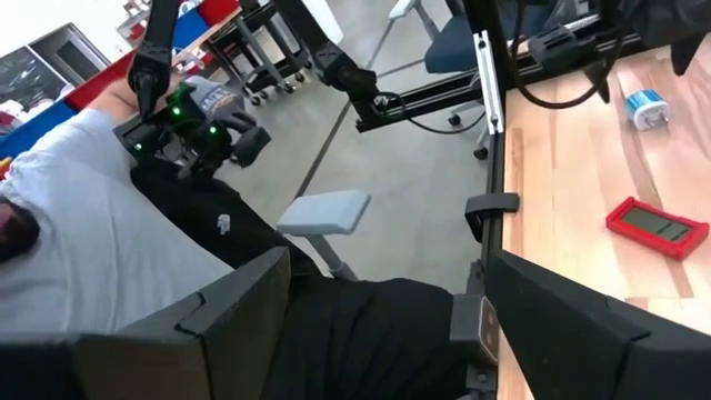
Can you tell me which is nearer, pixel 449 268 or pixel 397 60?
pixel 449 268

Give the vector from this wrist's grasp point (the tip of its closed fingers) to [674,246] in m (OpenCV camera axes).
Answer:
(0.251, 0.019, 0.185)

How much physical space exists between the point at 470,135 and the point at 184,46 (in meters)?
2.481

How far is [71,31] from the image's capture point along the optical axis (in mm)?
4079

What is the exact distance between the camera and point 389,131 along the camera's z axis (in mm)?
2463

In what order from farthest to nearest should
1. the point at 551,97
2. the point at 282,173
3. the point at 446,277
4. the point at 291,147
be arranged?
the point at 291,147, the point at 282,173, the point at 446,277, the point at 551,97

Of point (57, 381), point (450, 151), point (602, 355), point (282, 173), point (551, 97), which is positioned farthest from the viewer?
point (282, 173)

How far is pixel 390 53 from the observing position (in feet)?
10.923

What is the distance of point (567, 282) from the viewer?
8.1 centimetres

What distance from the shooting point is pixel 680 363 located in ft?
0.163

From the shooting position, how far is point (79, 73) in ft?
13.515

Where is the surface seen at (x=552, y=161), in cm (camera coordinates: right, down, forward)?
(24.0, -4.8, 43.9)

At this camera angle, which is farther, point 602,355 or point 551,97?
point 551,97

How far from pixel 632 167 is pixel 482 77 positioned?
239 millimetres

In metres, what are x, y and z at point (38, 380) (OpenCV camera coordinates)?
(-0.032, 0.018, 0.036)

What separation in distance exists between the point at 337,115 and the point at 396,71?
611mm

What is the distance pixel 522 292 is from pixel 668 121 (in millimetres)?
446

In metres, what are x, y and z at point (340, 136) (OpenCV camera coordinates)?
(-0.119, -0.499, 2.788)

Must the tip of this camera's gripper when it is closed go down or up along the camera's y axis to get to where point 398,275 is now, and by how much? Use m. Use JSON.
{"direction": "down", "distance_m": 0.303}

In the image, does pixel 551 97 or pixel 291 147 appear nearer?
pixel 551 97

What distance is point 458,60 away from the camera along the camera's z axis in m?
1.418

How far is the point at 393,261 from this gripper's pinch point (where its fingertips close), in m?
1.550

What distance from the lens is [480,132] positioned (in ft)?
6.446

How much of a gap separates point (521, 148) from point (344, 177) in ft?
6.165

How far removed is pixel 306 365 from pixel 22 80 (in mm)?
4925

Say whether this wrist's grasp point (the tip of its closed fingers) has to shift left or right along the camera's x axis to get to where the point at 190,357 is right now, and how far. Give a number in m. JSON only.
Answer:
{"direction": "left", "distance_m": 0.036}

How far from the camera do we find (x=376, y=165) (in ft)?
7.393
